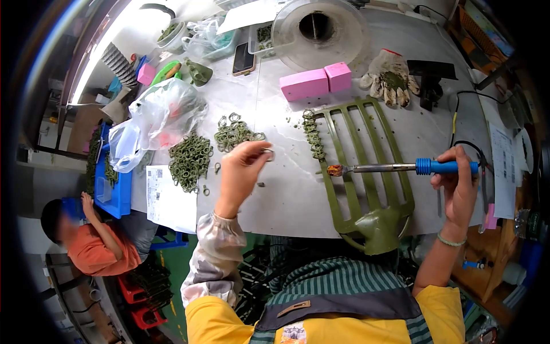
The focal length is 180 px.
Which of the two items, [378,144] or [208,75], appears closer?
[378,144]

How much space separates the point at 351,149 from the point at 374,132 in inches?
2.65

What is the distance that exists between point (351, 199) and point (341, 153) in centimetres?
9.9

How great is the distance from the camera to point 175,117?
18.11 inches

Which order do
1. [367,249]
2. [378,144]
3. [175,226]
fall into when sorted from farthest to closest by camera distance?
[175,226] > [378,144] > [367,249]

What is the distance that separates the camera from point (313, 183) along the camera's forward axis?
0.389m

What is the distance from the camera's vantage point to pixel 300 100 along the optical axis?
409 millimetres

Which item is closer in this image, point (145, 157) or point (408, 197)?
point (408, 197)

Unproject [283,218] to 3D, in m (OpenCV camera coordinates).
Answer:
(0.000, 0.088, 0.397)

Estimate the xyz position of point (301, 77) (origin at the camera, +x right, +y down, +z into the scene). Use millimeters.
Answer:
(40, -227, 342)

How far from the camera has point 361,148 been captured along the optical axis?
348mm

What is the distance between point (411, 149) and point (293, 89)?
12.24 inches

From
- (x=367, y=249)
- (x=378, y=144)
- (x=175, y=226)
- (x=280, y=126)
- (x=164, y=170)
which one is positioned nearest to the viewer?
(x=367, y=249)

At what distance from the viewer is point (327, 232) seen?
38.2 centimetres

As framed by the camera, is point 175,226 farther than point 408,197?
Yes

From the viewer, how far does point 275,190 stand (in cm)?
40.9

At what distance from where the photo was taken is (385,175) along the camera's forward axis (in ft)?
1.046

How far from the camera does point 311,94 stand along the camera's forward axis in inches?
15.63

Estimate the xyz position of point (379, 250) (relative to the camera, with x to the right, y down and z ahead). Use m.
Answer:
(0.176, 0.129, 0.271)

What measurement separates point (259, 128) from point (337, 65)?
24.6 cm

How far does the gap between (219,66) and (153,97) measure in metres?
0.278

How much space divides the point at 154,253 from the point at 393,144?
2.250 metres

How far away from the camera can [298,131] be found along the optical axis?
0.406m
